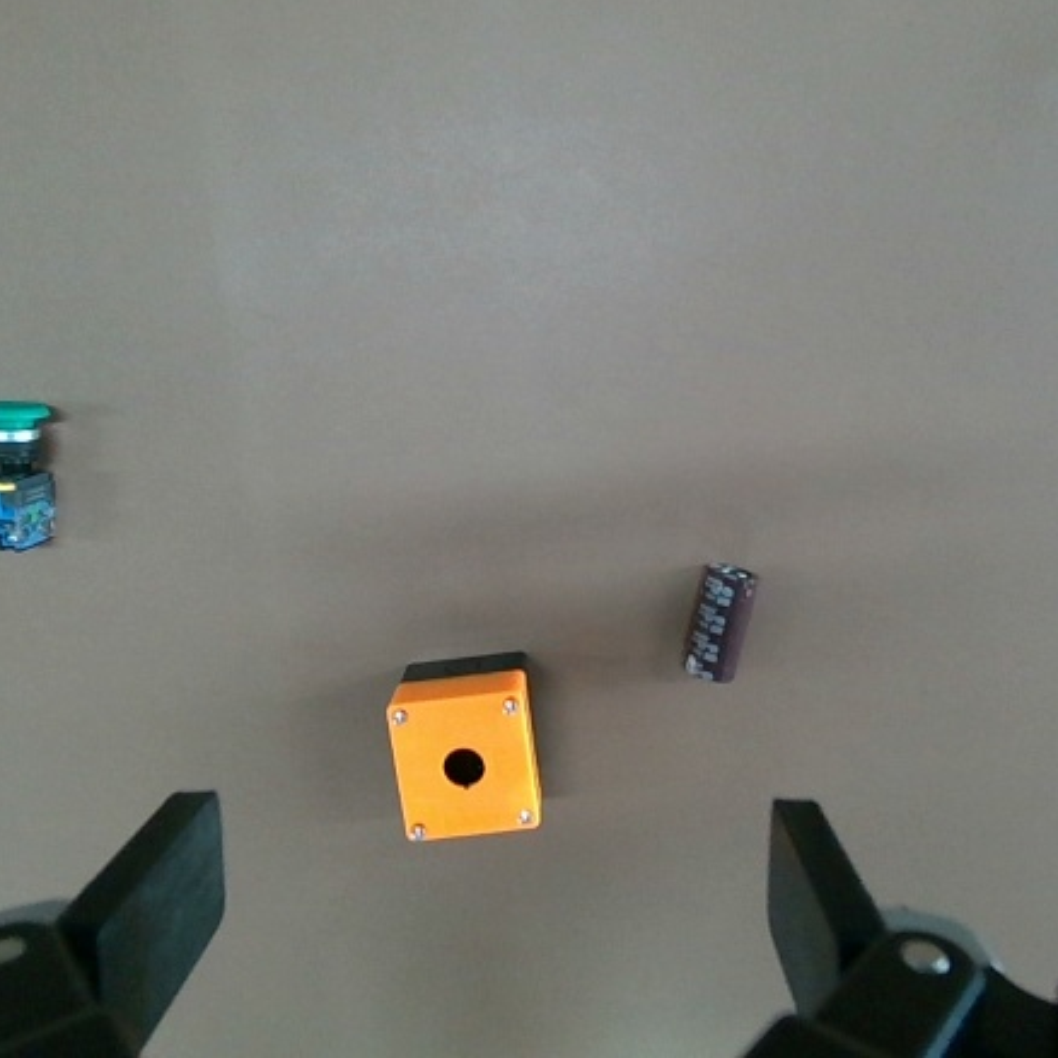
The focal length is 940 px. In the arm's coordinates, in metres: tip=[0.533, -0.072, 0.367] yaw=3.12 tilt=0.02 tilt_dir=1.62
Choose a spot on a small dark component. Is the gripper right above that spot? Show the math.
Small dark component: at (723, 621)
Spot straight below the gripper: (540, 500)
Offset right in the image: about 0.101 m
Offset up in the image: about -0.066 m
Image right, in the arm's axes = (cos(yaw), sin(yaw)) = (cos(3.12), sin(3.12)) = (-1.000, 0.022)
Image up, in the arm's axes = (-sin(yaw), cos(yaw)) = (-0.022, -1.000)
Move = offset right * image right + offset up * image up = 0.101 * (-1.000, 0.022) + (-0.066) * (-0.022, -1.000) = (-0.100, 0.068) m
New position = tip + move = (0.533, -0.072) + (-0.100, 0.068) = (0.433, -0.004) m
Length of the move = sqrt((-0.100)^2 + 0.068^2) = 0.121 m
Lined up (within 0.02 m)? 0.121 >= 0.02, so no
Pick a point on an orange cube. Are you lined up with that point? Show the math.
Orange cube: at (464, 752)
Spot straight below the gripper: (540, 500)
Offset right in the image: about -0.042 m
Offset up in the image: about -0.129 m
Image right, in the arm's axes = (cos(yaw), sin(yaw)) = (cos(3.12), sin(3.12)) = (-1.000, 0.022)
Image up, in the arm's axes = (-sin(yaw), cos(yaw)) = (-0.022, -1.000)
Move = offset right * image right + offset up * image up = -0.042 * (-1.000, 0.022) + (-0.129) * (-0.022, -1.000) = (0.045, 0.128) m
New position = tip + move = (0.533, -0.072) + (0.045, 0.128) = (0.578, 0.056) m
Length of the move = sqrt(0.045^2 + 0.128^2) = 0.136 m
Lined up (within 0.02 m)? 0.136 >= 0.02, so no
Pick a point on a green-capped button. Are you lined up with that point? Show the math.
Green-capped button: at (10, 474)
Spot straight below the gripper: (540, 500)
Offset right in the image: about -0.283 m
Offset up in the image: about 0.024 m
Image right, in the arm's axes = (cos(yaw), sin(yaw)) = (cos(3.12), sin(3.12)) = (-1.000, 0.022)
Image up, in the arm's axes = (-sin(yaw), cos(yaw)) = (-0.022, -1.000)
Move = offset right * image right + offset up * image up = -0.283 * (-1.000, 0.022) + 0.024 * (-0.022, -1.000) = (0.282, -0.030) m
New position = tip + move = (0.533, -0.072) + (0.282, -0.030) = (0.815, -0.102) m
Length of the move = sqrt(0.282^2 + (-0.030)^2) = 0.284 m
Lined up (within 0.02 m)? 0.284 >= 0.02, so no
